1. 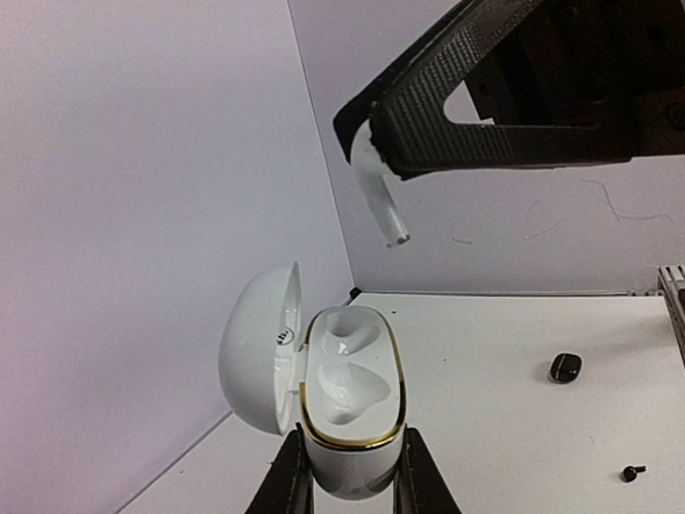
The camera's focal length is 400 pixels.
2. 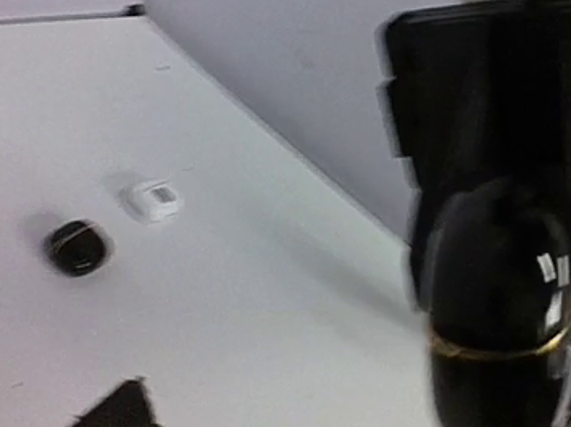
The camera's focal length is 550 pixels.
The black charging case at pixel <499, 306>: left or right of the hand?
Right.
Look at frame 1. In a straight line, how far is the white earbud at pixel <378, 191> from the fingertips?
2.6 inches.
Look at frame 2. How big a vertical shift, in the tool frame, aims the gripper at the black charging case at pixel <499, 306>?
1.2 inches up.
